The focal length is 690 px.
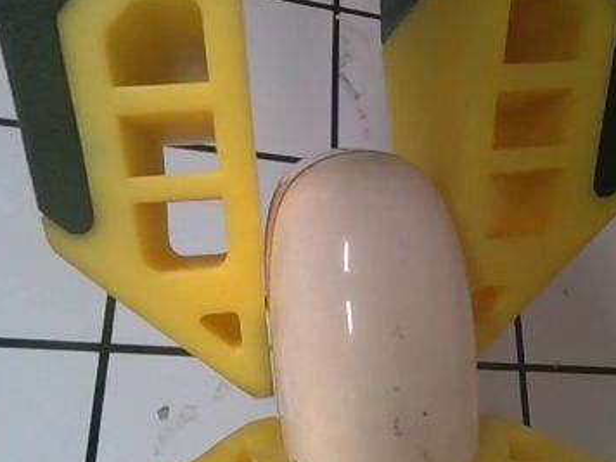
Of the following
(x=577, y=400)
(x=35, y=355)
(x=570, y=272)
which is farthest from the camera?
(x=570, y=272)

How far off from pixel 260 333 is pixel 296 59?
0.979 feet

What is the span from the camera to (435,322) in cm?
7.3

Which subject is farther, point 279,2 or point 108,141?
point 279,2

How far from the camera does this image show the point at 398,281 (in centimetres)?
7.3

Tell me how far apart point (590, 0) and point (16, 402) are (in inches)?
10.71

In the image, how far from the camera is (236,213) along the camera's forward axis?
8.6 cm

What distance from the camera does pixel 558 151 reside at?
0.087 meters

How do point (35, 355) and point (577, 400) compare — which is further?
point (577, 400)

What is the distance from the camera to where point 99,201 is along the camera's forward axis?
0.083 meters

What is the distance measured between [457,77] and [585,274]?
1.042ft

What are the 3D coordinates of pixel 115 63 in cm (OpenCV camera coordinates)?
(-2.2, -1.9, 7.8)

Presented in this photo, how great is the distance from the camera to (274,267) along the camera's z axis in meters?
0.081

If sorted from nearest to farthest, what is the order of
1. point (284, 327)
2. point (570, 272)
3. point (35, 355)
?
point (284, 327), point (35, 355), point (570, 272)

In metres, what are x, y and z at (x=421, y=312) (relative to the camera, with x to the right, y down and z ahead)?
(0.012, 0.009, 0.073)

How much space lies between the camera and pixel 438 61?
92 millimetres

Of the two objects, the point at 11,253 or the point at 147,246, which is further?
the point at 11,253

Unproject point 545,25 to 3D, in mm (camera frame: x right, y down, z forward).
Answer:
(31, -27, 85)

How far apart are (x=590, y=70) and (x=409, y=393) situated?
0.153 ft

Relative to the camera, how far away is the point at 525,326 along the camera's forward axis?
1.148 feet

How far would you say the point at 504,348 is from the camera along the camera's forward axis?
0.343 metres

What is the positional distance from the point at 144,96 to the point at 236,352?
36mm

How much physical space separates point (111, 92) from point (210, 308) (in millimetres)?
30
